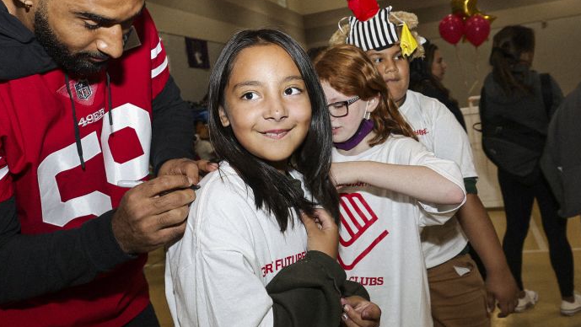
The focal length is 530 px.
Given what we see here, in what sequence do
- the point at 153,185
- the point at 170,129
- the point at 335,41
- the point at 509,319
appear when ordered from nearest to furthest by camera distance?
the point at 153,185, the point at 170,129, the point at 335,41, the point at 509,319

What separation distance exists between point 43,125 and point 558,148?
2666 mm

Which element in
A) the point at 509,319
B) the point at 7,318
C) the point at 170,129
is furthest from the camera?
the point at 509,319

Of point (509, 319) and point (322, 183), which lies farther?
point (509, 319)

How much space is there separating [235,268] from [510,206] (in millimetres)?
2949

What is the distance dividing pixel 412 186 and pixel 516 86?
2.37m

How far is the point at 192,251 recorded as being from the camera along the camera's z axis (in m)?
1.13

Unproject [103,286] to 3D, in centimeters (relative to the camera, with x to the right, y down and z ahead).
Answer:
(-50, 33, 142)

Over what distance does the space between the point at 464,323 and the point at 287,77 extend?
3.97 feet

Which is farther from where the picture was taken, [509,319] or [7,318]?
[509,319]

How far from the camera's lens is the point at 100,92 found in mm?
1361

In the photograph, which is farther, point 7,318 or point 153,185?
point 7,318

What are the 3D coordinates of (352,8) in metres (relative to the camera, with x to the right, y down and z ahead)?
(0.31, -0.79, 2.69)

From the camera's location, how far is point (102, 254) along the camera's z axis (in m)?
1.07

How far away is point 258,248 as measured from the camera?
1.21 m

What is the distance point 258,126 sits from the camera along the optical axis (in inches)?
48.7

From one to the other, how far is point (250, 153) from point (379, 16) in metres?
1.25

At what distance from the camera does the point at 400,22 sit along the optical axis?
90.9 inches

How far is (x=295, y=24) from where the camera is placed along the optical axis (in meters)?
18.5

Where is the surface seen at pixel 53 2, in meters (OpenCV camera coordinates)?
(-0.50, -0.34, 1.09)

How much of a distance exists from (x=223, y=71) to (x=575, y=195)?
7.44 feet

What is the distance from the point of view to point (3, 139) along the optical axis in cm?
113

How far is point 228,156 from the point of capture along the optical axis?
1.27 m
